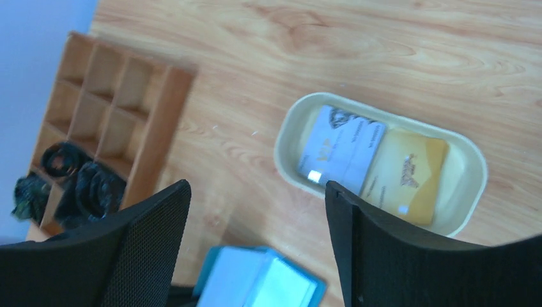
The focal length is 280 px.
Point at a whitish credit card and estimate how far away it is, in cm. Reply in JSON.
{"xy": [345, 137], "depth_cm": 30.5}
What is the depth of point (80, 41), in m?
0.477
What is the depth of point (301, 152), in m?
0.325
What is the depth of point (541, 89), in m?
0.246
